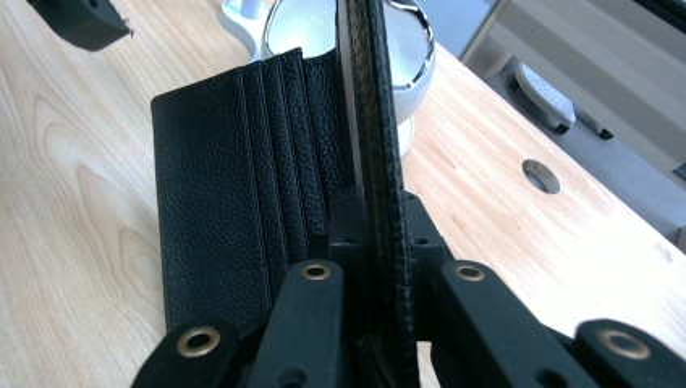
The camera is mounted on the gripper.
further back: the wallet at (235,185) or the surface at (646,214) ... surface at (646,214)
